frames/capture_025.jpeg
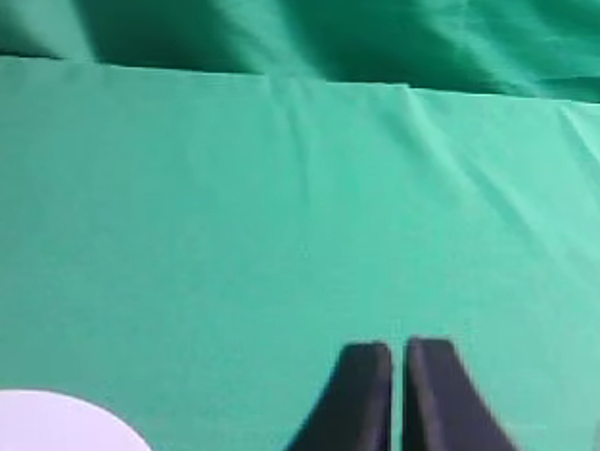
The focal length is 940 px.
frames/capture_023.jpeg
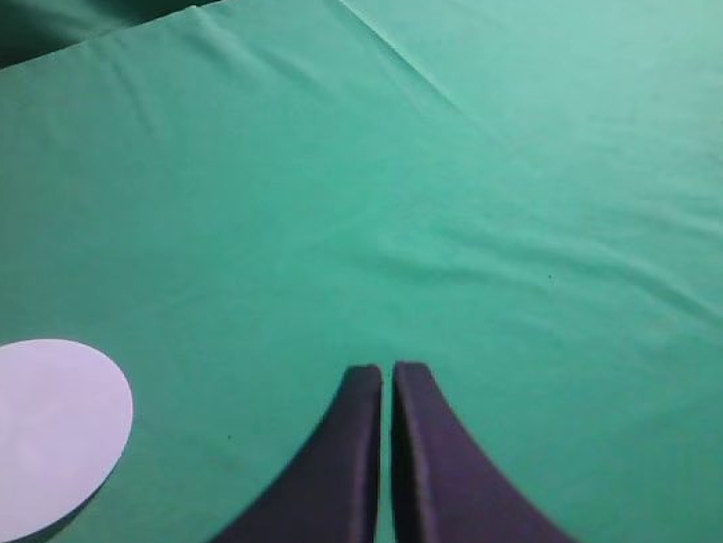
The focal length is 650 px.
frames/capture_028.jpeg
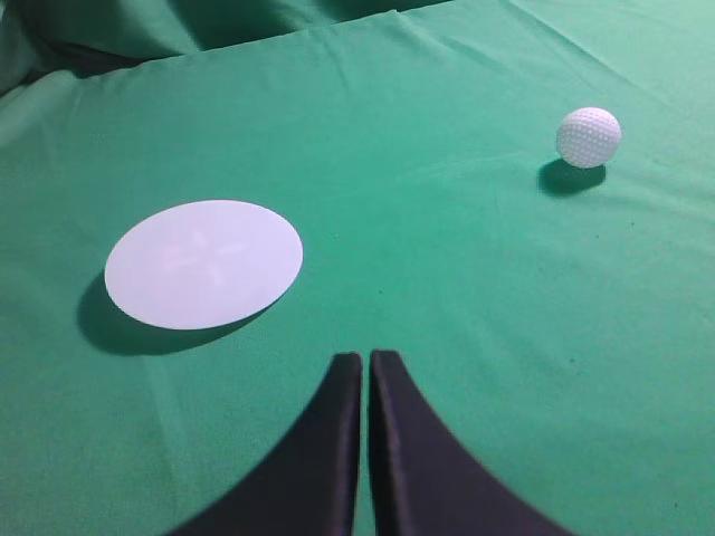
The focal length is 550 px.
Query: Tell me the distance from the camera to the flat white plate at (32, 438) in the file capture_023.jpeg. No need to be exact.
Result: approx. 36 centimeters
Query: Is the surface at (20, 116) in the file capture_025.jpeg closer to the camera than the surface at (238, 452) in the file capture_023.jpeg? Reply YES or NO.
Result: NO
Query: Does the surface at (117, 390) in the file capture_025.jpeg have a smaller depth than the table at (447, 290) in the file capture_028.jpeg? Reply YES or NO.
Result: NO
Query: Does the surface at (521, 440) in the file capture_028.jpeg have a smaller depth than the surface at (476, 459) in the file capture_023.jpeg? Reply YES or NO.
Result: NO
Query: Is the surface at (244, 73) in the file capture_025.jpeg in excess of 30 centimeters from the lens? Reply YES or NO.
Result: YES
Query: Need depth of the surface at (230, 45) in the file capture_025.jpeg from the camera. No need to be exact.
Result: approx. 74 centimeters
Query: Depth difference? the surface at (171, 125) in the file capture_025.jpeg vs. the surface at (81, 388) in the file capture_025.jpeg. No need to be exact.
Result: approx. 21 centimeters
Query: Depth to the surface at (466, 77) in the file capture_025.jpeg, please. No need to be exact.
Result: approx. 79 centimeters
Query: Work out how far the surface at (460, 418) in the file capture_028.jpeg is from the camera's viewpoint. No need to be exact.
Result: approx. 25 centimeters
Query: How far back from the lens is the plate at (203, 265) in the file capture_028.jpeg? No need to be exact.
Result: approx. 34 centimeters
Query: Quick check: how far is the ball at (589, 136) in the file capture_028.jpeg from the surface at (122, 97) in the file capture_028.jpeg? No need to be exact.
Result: approx. 46 centimeters
